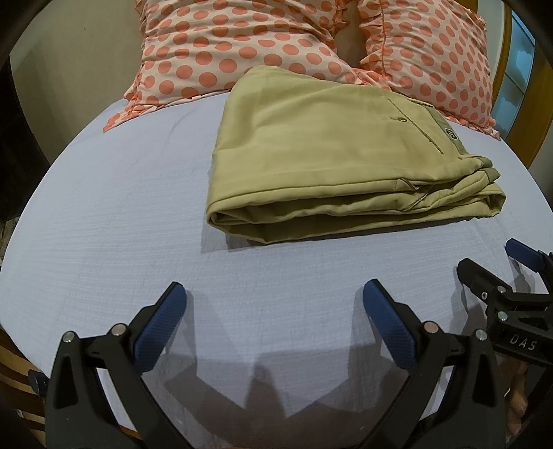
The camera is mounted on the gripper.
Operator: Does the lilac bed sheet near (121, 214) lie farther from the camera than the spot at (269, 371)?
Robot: yes
